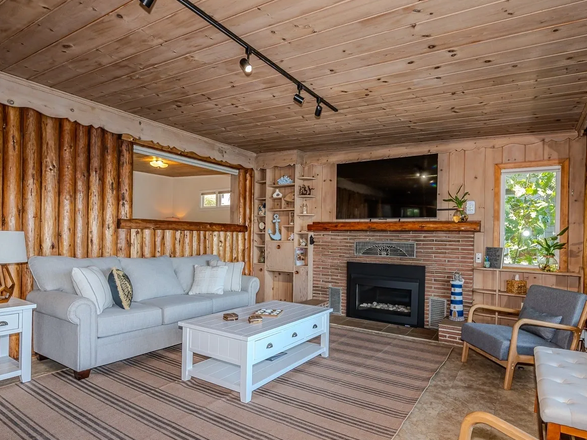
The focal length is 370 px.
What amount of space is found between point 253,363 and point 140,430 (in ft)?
2.62

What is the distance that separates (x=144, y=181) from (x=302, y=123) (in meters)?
5.00

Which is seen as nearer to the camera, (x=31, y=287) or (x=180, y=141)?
(x=31, y=287)

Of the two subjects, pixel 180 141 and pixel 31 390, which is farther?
pixel 180 141

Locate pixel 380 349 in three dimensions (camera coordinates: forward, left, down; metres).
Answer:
(3.83, -0.92, 1.37)

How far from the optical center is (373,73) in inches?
118

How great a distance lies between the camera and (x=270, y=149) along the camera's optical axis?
583 centimetres

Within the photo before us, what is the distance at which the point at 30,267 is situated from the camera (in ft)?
11.0

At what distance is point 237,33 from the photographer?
8.21 feet

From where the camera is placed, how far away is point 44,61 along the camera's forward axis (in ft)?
9.96

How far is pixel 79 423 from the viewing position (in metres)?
2.26

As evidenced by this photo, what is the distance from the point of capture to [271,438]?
2105 millimetres

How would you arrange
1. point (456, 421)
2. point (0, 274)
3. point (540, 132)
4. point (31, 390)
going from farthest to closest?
point (540, 132) > point (0, 274) > point (31, 390) > point (456, 421)

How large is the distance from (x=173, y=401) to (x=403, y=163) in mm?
4037

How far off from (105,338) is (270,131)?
300 centimetres

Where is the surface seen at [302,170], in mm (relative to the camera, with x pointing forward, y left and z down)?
(5853, -145, -769)

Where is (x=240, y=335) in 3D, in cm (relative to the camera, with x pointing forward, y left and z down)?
(262, 38, 82)

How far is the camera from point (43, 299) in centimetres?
317

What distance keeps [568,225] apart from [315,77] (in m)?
3.35

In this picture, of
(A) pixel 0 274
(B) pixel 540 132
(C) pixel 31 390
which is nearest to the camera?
(C) pixel 31 390

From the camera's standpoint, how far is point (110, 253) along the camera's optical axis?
4.14 m

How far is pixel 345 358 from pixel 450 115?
2.74m

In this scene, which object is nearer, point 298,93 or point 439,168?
point 298,93
